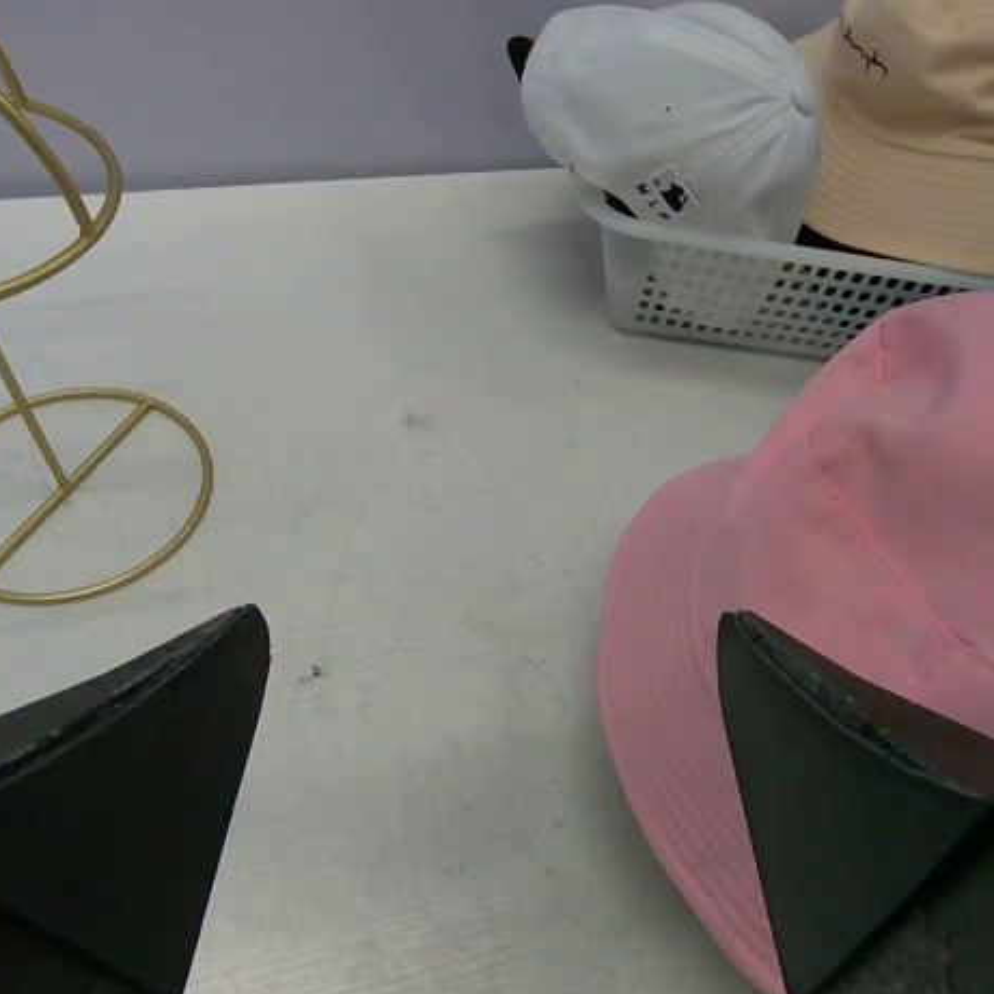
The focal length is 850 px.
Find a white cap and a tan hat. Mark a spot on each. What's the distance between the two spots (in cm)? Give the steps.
White cap: pixel (680, 108), depth ≈ 43.1 cm
Tan hat: pixel (962, 106), depth ≈ 45.0 cm
Difference across the image ≈ 15.6 cm
Depth difference = 45.0 - 43.1 = 1.9 cm
Distance = √(difference across the image² + depth difference²) = √(15.6² + 1.9²) = 15.7 cm
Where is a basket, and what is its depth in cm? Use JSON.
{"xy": [693, 285], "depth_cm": 51.7}
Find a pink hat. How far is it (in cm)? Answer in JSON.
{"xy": [975, 516], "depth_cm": 20.3}
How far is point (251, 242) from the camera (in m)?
0.591
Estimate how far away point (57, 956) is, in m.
0.083
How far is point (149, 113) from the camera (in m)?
0.578
